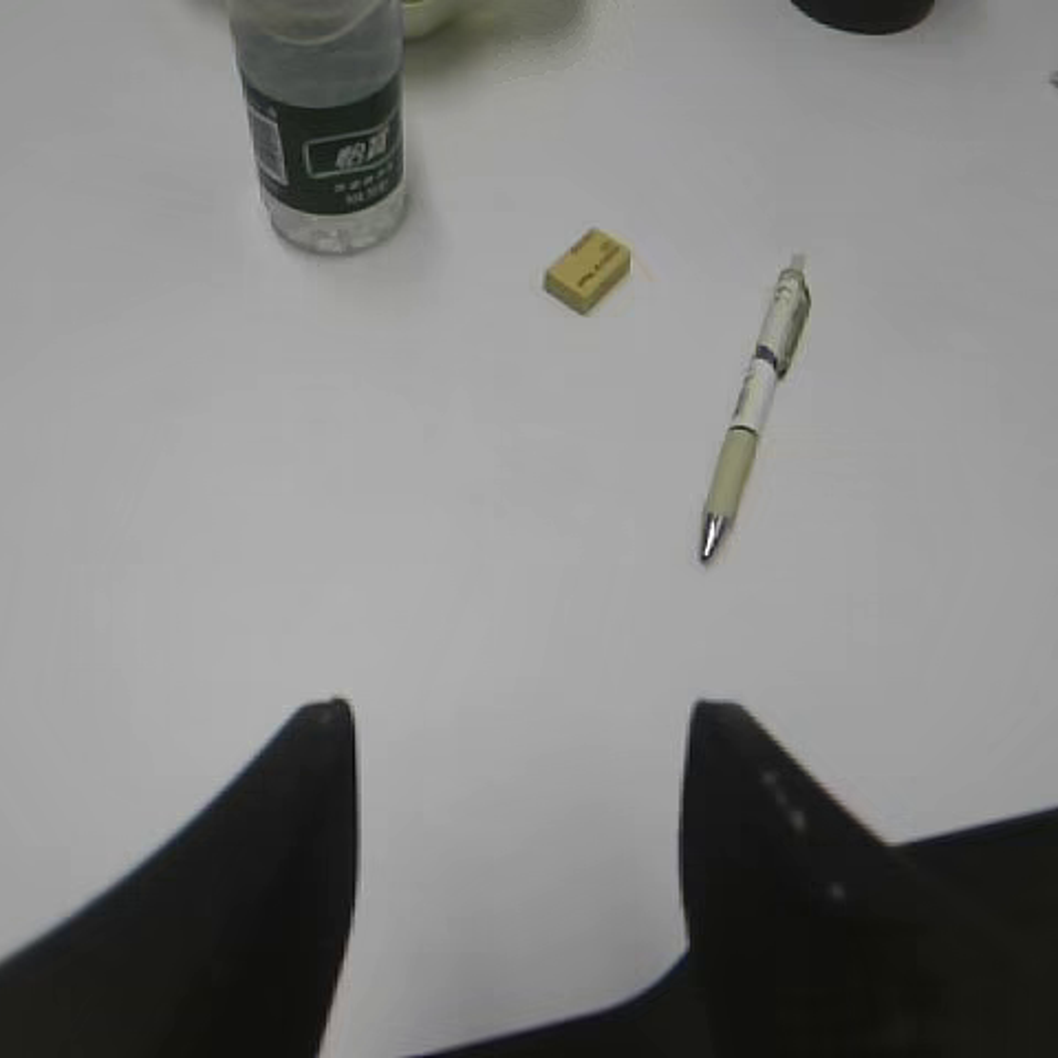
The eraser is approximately 2.3 cm in width.
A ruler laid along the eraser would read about 3.5 cm.
